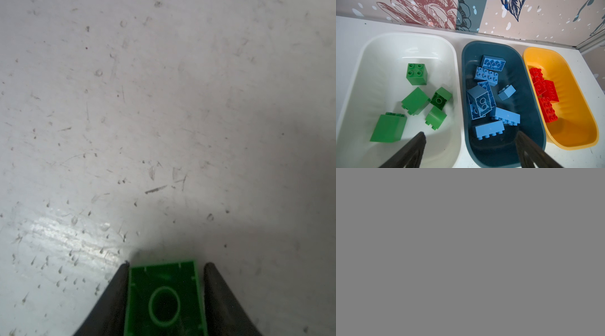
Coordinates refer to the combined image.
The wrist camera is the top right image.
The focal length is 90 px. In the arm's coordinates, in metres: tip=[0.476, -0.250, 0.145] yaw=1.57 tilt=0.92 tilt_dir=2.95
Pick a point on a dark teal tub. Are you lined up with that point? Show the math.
Dark teal tub: at (525, 101)
Where the gripper would land if lowered straight down: (458, 133)
Gap right in the picture ≈ 0.161 m
Gap up in the picture ≈ 0.060 m
Picture right, in the arm's axes = (cos(yaw), sin(yaw)) = (cos(1.57), sin(1.57)) = (0.001, 1.000)
Picture up, in the arm's axes = (-sin(yaw), cos(yaw)) = (-1.000, 0.001)
Move = gap right * picture right + gap up * picture up = 0.161 * (0.001, 1.000) + 0.060 * (-1.000, 0.001) = (-0.060, 0.161) m
Goal = tip + move = (0.476, -0.250) + (-0.060, 0.161) = (0.416, -0.089) m
Distance to move = sqrt((-0.060)^2 + 0.161^2) = 0.172 m
Lined up (within 0.02 m)? 0.172 >= 0.02, so no
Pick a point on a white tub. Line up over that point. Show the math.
White tub: at (386, 58)
Where the gripper would land if lowered straight down: (458, 133)
Gap right in the picture ≈ -0.154 m
Gap up in the picture ≈ 0.134 m
Picture right, in the arm's axes = (cos(yaw), sin(yaw)) = (cos(1.57), sin(1.57)) = (0.001, 1.000)
Picture up, in the arm's axes = (-sin(yaw), cos(yaw)) = (-1.000, 0.001)
Move = gap right * picture right + gap up * picture up = -0.154 * (0.001, 1.000) + 0.134 * (-1.000, 0.001) = (-0.134, -0.154) m
Goal = tip + move = (0.476, -0.250) + (-0.134, -0.154) = (0.342, -0.404) m
Distance to move = sqrt((-0.134)^2 + (-0.154)^2) = 0.204 m
Already lined up (within 0.02 m)? 0.204 >= 0.02, so no
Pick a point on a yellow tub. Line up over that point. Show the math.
Yellow tub: at (576, 116)
Where the gripper would land if lowered straight down: (458, 133)
Gap right in the picture ≈ 0.328 m
Gap up in the picture ≈ 0.032 m
Picture right, in the arm's axes = (cos(yaw), sin(yaw)) = (cos(1.57), sin(1.57)) = (0.001, 1.000)
Picture up, in the arm's axes = (-sin(yaw), cos(yaw)) = (-1.000, 0.001)
Move = gap right * picture right + gap up * picture up = 0.328 * (0.001, 1.000) + 0.032 * (-1.000, 0.001) = (-0.032, 0.328) m
Goal = tip + move = (0.476, -0.250) + (-0.032, 0.328) = (0.444, 0.078) m
Distance to move = sqrt((-0.032)^2 + 0.328^2) = 0.330 m
Already lined up (within 0.02 m)? 0.330 >= 0.02, so no
